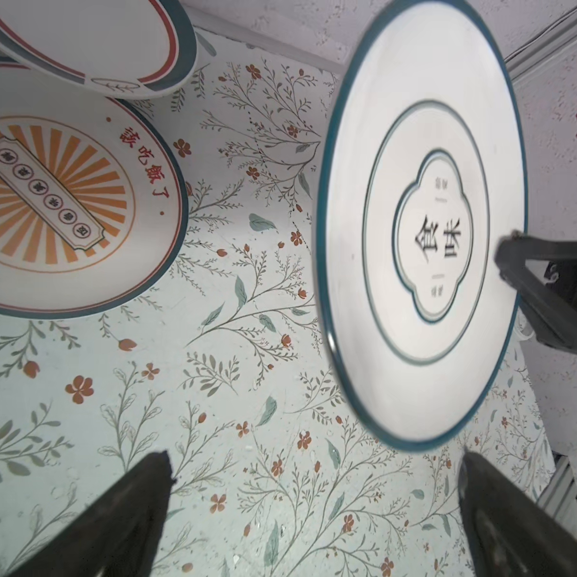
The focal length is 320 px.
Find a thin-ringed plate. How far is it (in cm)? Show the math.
Pixel: (34, 203)
Opposite edges: (33, 70), (33, 317)
Size in the image = 317 - 70 = 247 px
Actual size ≈ 17.4 cm
Depth = focal length · actual size / size in the image = 320 · 17.4 / 247 = 22.5 cm
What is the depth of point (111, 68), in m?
0.27
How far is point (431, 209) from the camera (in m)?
0.15
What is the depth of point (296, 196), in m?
0.38
